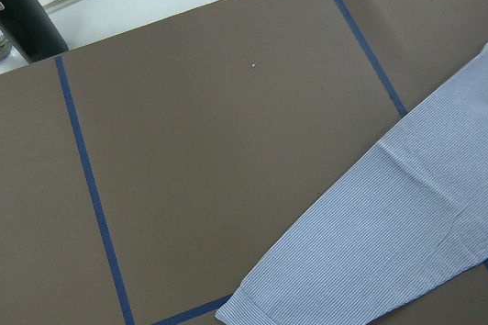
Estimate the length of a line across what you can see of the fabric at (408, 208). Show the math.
Actual size ≈ 17.1 cm
Opposite edges: (363, 157), (463, 270)
Apparent size = sqrt((463 - 363)^2 + (270 - 157)^2) = 151 px
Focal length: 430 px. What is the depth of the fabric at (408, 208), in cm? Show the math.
Distance from the camera = focal length * actual size / apparent size = 430 * 17.1 / 151 = 48.7 cm
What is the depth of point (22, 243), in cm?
51.8
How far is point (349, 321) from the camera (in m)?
0.465
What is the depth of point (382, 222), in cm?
50.0
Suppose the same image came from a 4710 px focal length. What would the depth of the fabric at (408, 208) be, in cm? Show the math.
Distance from the camera = focal length * actual size / apparent size = 4710 * 17.1 / 151 = 533.4 cm
